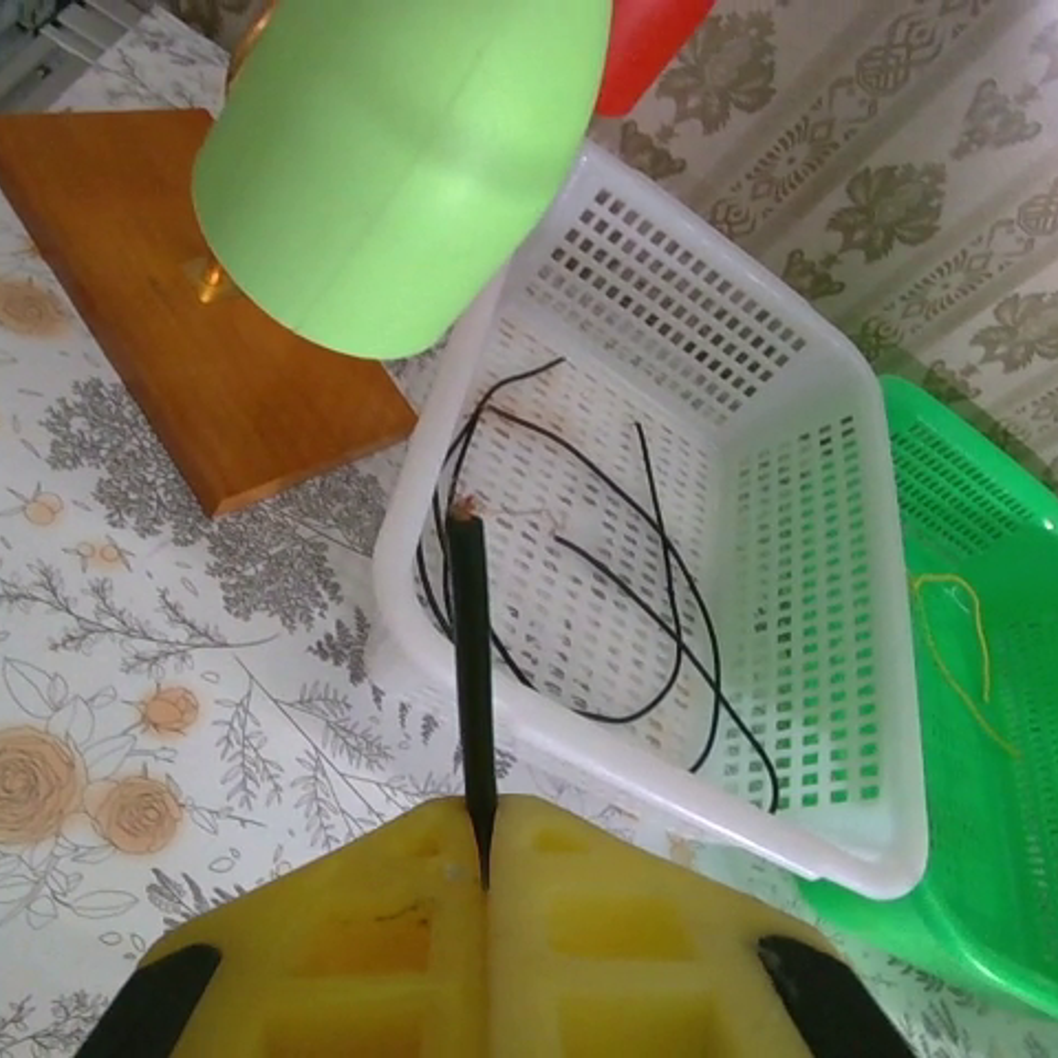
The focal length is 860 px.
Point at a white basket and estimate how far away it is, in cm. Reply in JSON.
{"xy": [682, 340], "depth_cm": 54.3}
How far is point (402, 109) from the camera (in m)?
0.176
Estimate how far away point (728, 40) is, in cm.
47.6
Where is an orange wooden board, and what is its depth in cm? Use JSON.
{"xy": [252, 406], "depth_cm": 38.5}
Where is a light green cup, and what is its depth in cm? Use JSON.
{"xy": [393, 142], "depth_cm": 18.0}
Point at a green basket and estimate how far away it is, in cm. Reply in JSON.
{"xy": [1041, 902], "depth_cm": 52.1}
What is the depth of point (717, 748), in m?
0.446
